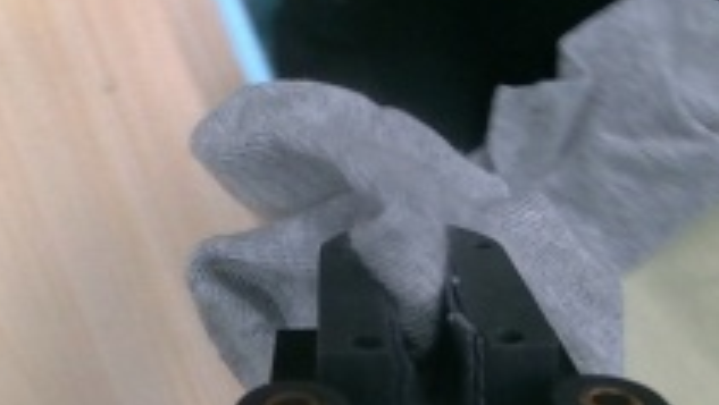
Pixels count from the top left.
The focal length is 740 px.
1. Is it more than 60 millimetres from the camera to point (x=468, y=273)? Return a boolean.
true
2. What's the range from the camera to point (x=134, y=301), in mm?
273 millimetres
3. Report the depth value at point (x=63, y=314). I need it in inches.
10.7 inches
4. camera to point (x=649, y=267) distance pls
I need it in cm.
27.3 centimetres
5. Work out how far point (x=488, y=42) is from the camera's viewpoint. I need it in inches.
10.8 inches
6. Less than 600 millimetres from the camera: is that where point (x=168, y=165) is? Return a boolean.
true
